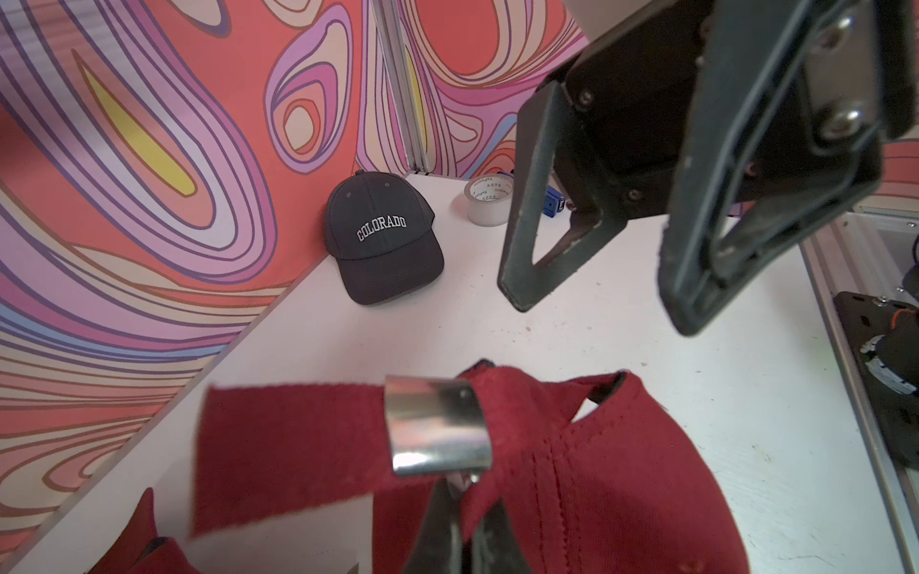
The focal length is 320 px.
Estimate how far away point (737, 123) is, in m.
0.069
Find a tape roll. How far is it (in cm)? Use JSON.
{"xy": [489, 190], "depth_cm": 60.9}
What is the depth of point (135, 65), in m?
0.352
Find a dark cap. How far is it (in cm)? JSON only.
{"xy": [381, 242], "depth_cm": 50.8}
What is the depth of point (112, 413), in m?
0.386
